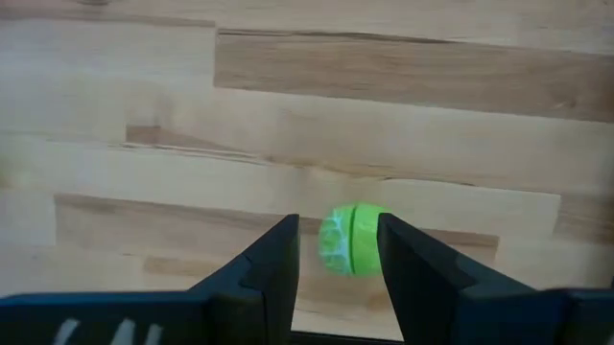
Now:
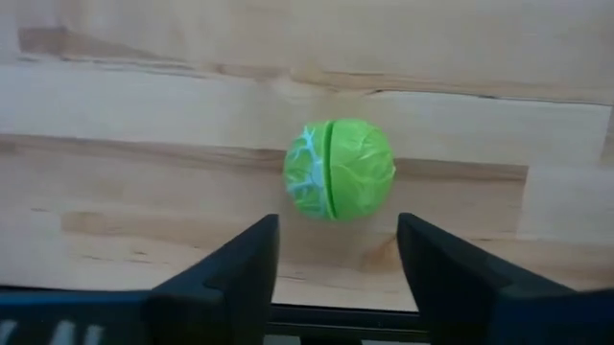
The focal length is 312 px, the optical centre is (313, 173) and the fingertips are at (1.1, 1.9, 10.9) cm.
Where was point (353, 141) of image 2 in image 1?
[369, 225]
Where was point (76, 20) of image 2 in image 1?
[168, 121]
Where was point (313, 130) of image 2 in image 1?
[341, 215]
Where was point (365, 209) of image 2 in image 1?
[374, 270]
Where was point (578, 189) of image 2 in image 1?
[538, 255]
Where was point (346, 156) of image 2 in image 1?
[364, 236]
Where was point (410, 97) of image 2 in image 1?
[411, 183]
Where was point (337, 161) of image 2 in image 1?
[357, 239]
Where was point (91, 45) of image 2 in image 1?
[177, 138]
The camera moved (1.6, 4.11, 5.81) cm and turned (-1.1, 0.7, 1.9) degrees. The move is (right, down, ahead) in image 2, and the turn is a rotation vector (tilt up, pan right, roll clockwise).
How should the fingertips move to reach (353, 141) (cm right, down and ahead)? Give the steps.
In image 1: (369, 225)
Lens distortion: small
With the camera's turn undone = (369, 225) rotated by (1.1, -0.7, -1.9) degrees = (366, 217)
Parallax in y = 217 − 141 = 76 px
Pixels from centre = 217 − 173 = 44 px
Depth = (focal length × move down − pixels from centre × move ahead) / parallax = (312 × 4.11 − 44 × 5.81) / 76 = (1282.32 − 255.64) / 76 = 1026.68 / 76 = 13.5 cm
Right of the camera = (x − centre x) × depth / focal length = (353 − 313) × 13.5 / 312 = 1.7 cm
Down from the camera = (y − centre y) × depth / focal length = (141 − 173) × 13.5 / 312 = -1.4 cm
Offset = (right, down, depth) − fingertips = (1.7, -1.4, 13.5) − (1.1, 1.9, 10.9) = (0.6, -3.3, 2.6) cm
Between the fingers? no
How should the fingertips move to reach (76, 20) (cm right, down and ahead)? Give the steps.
In image 1: (168, 121)
Lens distortion: small
With the camera's turn undone = (168, 121) rotated by (1.1, -0.7, -1.9) degrees = (161, 119)
Parallax in y = 119 − 20 = 99 px
Pixels from centre = 119 − 173 = -54 px
Depth = (focal length × move down − pixels from centre × move ahead) / parallax = (312 × 4.11 − (-54) × 5.81) / 99 = (1282.32 − (-313.74)) / 99 = 1596.06 / 99 = 16.1 cm
Right of the camera ≈ -12.4 cm
Down from the camera ≈ -8.0 cm
Offset = (right, down, depth) − fingertips = (-12.4, -8.0, 16.1) − (1.1, 1.9, 10.9) = (-13.5, -9.9, 5.2) cm
Between the fingers? no
